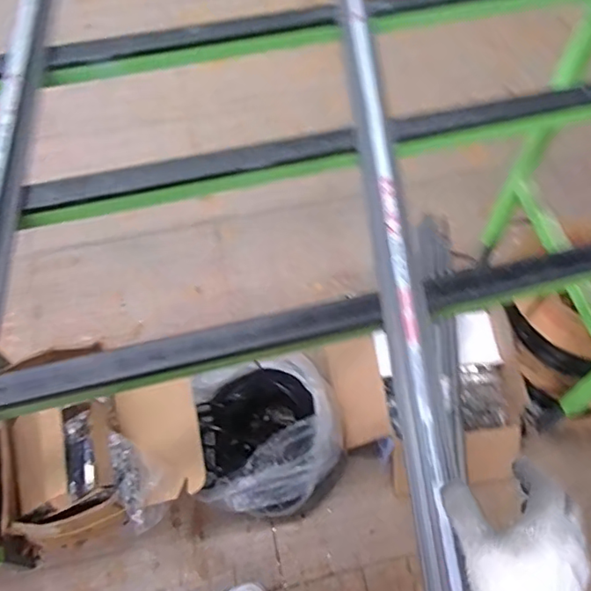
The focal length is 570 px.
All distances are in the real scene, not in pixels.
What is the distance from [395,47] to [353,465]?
4.512 feet

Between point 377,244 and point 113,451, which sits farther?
point 113,451

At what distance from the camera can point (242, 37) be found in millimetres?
931

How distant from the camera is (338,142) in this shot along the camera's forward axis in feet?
2.588

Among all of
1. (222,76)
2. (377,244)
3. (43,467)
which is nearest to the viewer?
(377,244)

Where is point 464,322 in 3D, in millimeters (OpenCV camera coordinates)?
(470, 79, 1554)

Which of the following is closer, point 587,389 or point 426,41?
point 587,389

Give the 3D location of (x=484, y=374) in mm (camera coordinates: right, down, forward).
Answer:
(495, 209, 1451)

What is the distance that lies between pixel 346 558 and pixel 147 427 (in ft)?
1.872

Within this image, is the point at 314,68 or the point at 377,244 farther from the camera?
the point at 314,68

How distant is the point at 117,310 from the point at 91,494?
639mm

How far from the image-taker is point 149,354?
62.1 cm

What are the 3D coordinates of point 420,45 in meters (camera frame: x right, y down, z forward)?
(0.419, -0.818, 1.974)

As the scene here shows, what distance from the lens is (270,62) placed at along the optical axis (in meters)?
2.106

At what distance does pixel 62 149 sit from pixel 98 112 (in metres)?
0.179

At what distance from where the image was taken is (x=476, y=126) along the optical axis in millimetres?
835

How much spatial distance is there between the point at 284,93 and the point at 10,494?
164.6cm

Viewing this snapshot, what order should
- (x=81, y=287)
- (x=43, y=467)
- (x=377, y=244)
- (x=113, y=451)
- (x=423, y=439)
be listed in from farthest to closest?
(x=81, y=287) → (x=113, y=451) → (x=43, y=467) → (x=377, y=244) → (x=423, y=439)

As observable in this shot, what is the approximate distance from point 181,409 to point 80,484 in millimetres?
274

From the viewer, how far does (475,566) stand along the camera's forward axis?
41.3 centimetres

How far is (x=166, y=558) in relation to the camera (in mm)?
1294

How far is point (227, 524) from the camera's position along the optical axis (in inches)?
52.69

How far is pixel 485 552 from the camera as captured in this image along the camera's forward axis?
1.351 feet
